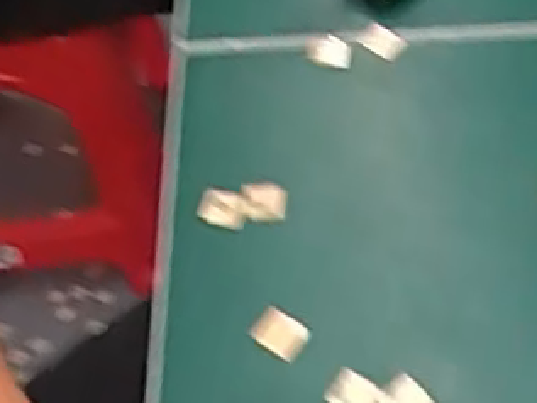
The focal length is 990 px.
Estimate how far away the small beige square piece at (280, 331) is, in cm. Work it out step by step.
Endpoints: (257, 319), (302, 350)
Physical size ≈ 2.1 cm
Size in pixels = √((302 − 257)² + (350 − 319)²) = 55 px
Distance from the camera = focal length × physical size ÷ size in pixels = 990 × 2.1 ÷ 55 = 37.8 cm
